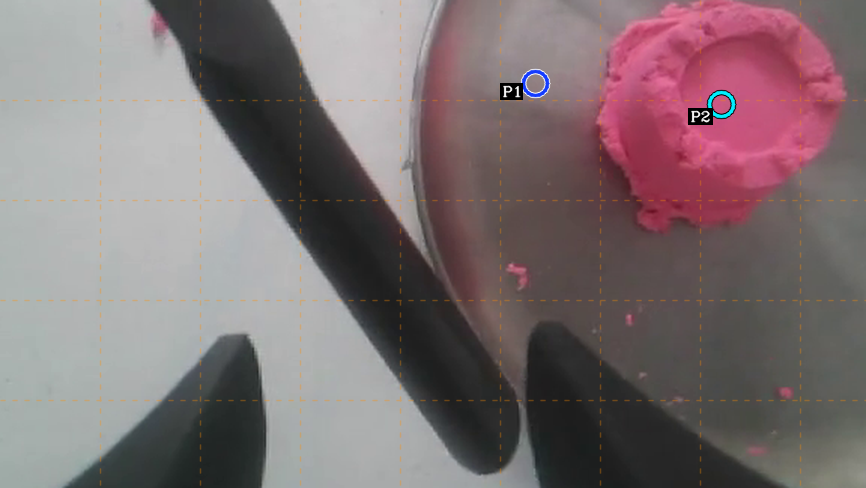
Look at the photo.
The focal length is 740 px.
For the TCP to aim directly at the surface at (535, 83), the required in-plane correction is 5.8 cm right and 2.7 cm up.
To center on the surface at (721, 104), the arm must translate right.
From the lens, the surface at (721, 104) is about 24.1 cm away.
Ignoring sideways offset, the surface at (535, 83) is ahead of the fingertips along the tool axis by 16.6 cm.
